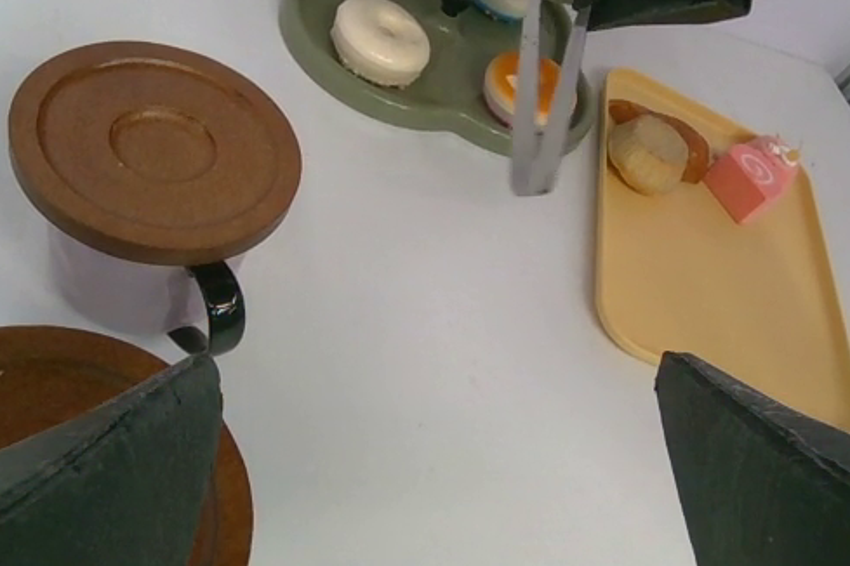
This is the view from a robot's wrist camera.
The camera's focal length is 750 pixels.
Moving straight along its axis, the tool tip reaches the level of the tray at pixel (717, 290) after 265 mm.
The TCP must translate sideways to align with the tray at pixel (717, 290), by 202 mm right.
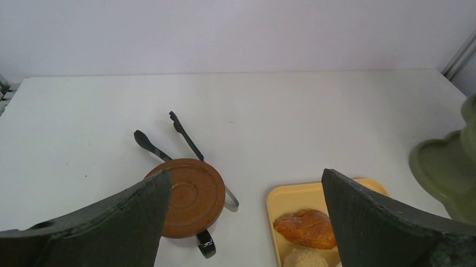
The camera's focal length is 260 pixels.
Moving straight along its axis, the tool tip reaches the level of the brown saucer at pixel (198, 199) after 72 mm.
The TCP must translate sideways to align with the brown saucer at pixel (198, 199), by 63 mm left.
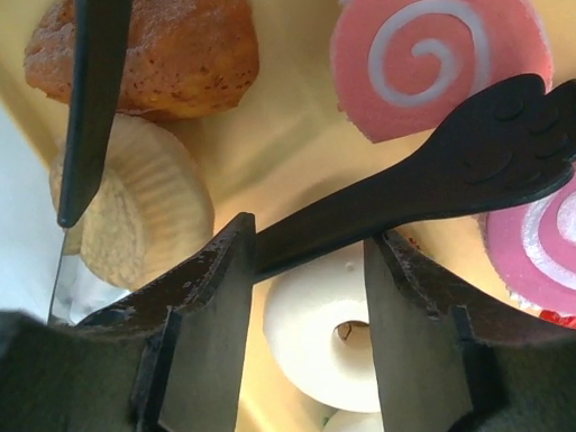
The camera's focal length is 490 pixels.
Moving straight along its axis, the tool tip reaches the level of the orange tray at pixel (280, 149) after 44 mm.
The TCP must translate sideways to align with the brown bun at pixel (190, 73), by 41 mm left.
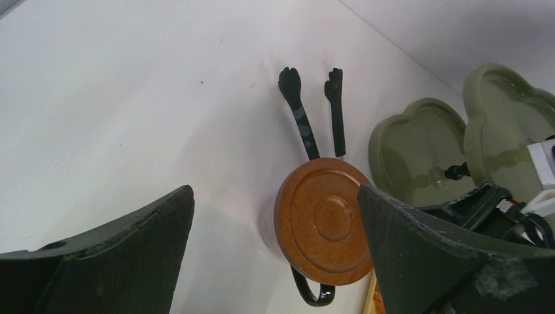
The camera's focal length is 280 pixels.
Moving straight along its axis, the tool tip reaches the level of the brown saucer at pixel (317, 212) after 37 mm.
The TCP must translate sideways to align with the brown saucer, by 35 mm right.
